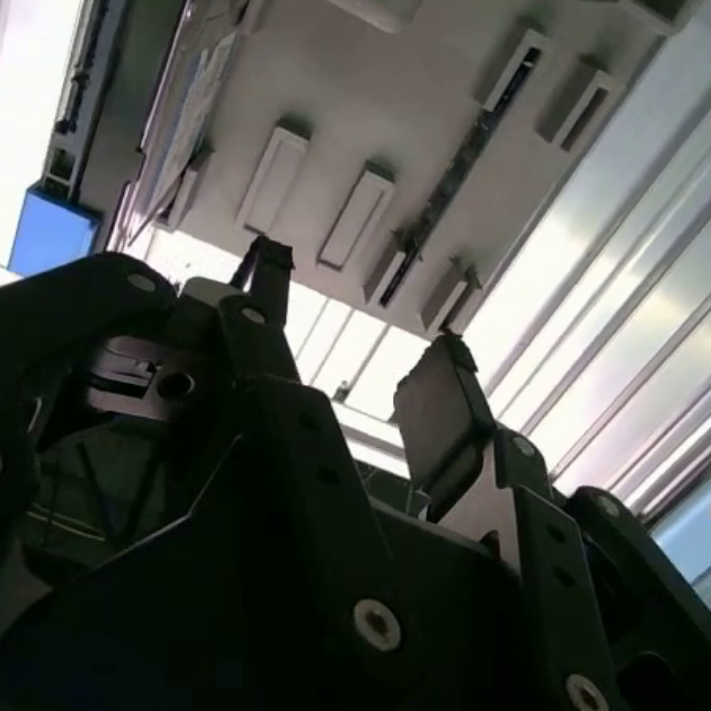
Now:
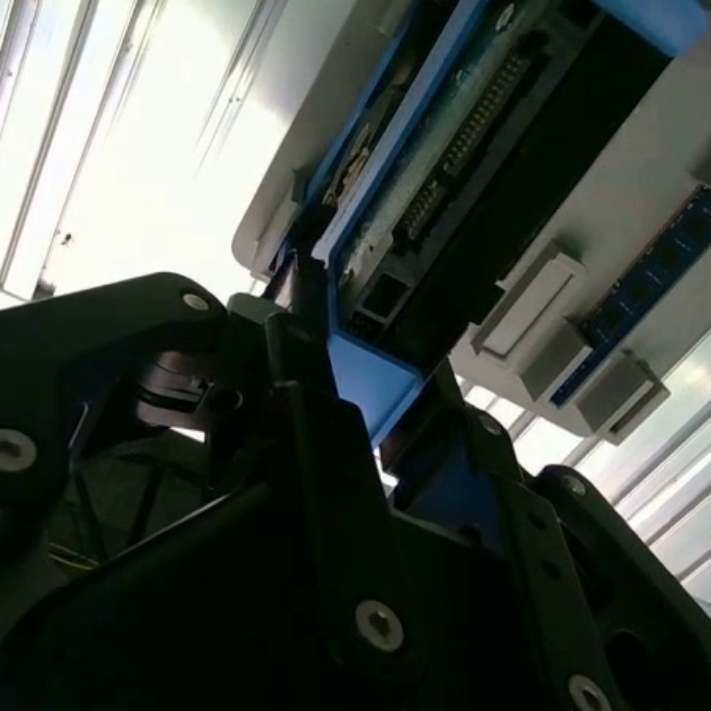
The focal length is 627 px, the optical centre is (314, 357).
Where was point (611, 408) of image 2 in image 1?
[438, 308]
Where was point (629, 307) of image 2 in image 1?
[432, 215]
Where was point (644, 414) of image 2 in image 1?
[469, 311]
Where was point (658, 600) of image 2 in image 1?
on the gripper
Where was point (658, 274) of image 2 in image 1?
[451, 183]
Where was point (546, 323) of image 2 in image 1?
[371, 236]
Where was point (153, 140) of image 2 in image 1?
[25, 98]
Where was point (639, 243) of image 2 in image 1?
[442, 160]
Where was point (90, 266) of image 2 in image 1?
out of view
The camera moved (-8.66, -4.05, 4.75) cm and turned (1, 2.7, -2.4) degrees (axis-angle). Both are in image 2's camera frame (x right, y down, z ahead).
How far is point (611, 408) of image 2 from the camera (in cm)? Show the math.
Match in image 1: (438, 308)
Lens distortion: small
Without the rotation = (438, 308) rotated by (-1, -2.7, 2.4) degrees = (409, 324)
Shift in x = 409 - 611 = -202 px
Pixels from centre = 409 - 314 = 95 px
Depth = (focal length * move right - pixels from centre * move ahead) / shift = (627 * (-8.66) - 95 * 4.75) / (-202) = (-5429.82 - 451.25) / (-202) = -5881.07 / (-202) = 29.1 cm
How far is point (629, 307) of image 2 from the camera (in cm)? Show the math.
Match in image 1: (432, 215)
Lens distortion: small
Without the rotation = (432, 215) rotated by (-1, -2.7, 2.4) degrees = (407, 232)
Shift in x = 407 - 629 = -222 px
Pixels from centre = 407 - 314 = 93 px
Depth = (focal length * move right - pixels from centre * move ahead) / shift = (627 * (-8.66) - 93 * 4.75) / (-222) = (-5429.82 - 441.75) / (-222) = -5871.57 / (-222) = 26.4 cm
